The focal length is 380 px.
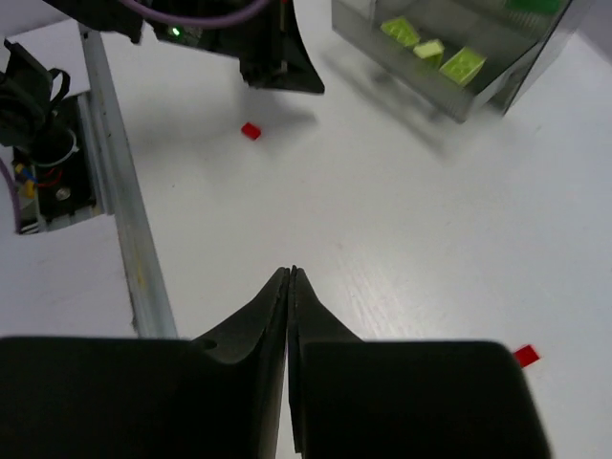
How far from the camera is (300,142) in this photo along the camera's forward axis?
51.7 cm

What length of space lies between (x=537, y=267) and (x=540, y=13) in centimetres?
27.7

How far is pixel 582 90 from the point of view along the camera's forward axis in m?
0.524

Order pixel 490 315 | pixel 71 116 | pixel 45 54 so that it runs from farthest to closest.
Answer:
1. pixel 45 54
2. pixel 71 116
3. pixel 490 315

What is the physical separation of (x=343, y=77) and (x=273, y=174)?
0.650ft

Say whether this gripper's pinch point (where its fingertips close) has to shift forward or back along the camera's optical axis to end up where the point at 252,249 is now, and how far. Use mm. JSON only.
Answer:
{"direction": "forward", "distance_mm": 303}

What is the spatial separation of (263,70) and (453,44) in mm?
273

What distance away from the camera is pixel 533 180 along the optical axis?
46.9cm

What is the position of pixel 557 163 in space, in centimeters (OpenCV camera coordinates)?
(32.4, -9.2, 47.6)

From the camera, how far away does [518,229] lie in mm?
441

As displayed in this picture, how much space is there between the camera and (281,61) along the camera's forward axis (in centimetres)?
40.6

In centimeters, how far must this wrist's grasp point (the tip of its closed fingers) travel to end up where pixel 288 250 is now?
30.0

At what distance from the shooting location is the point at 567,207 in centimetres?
44.9

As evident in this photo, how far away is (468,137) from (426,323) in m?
0.264

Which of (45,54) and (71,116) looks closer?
(71,116)

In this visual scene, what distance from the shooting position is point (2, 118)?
411 mm

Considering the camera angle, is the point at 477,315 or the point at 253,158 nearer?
the point at 477,315

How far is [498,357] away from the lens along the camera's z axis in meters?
0.033

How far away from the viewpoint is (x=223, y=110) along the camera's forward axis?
21.68 inches

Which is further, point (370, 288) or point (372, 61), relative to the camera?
point (372, 61)

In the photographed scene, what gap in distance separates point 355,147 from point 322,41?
8.64 inches

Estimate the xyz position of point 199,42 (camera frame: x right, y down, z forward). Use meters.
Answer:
(-0.107, -0.193, 0.373)

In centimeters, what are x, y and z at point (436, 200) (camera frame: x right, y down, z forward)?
(16.2, -4.3, 46.5)

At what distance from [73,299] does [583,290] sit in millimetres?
579

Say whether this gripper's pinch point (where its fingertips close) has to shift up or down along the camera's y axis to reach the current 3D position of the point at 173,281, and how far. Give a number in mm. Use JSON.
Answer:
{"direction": "down", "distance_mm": 38}

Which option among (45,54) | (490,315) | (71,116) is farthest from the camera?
(45,54)

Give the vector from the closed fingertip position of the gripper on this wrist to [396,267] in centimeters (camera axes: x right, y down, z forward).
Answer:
(11.0, 2.0, 28.2)
